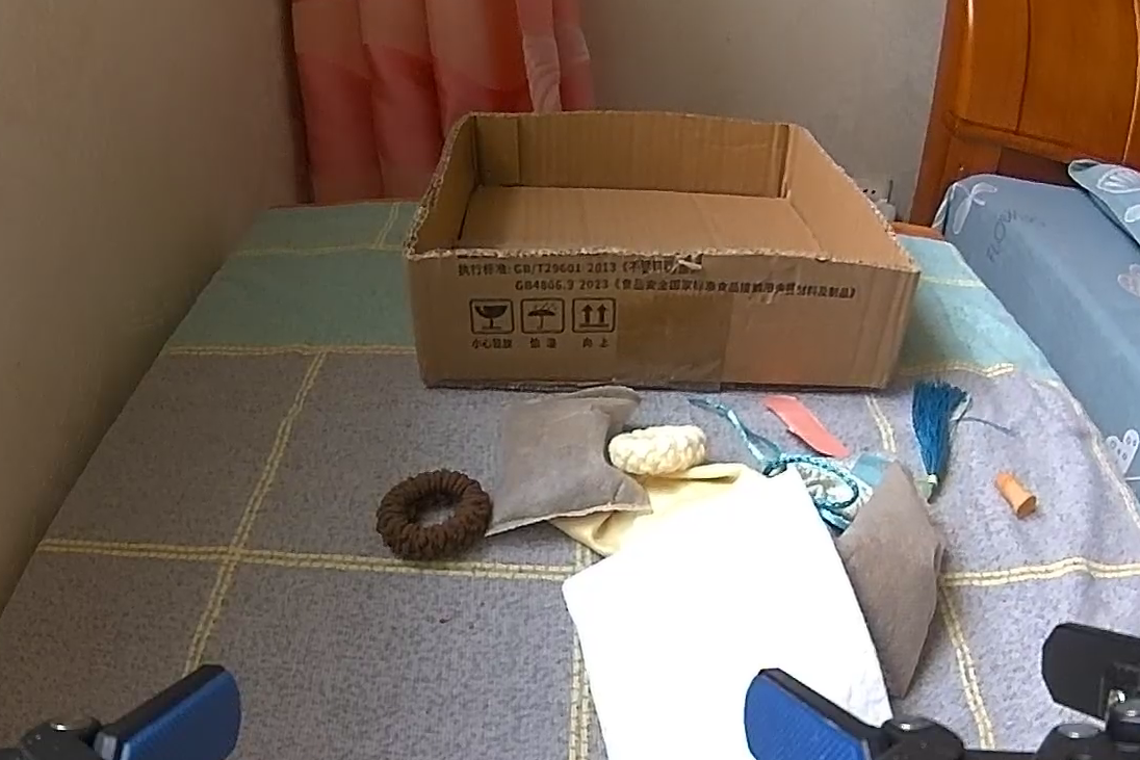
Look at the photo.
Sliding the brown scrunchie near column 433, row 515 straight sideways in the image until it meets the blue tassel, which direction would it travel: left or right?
right

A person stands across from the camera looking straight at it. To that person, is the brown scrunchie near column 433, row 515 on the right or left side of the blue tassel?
right

